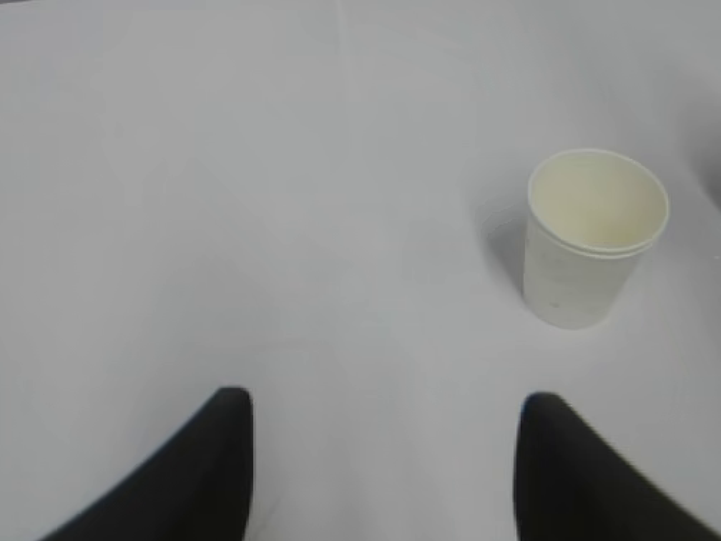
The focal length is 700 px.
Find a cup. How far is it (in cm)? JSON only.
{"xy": [598, 205], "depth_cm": 35.5}
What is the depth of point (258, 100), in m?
0.513
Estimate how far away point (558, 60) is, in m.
0.543
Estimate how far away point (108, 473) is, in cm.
34.3
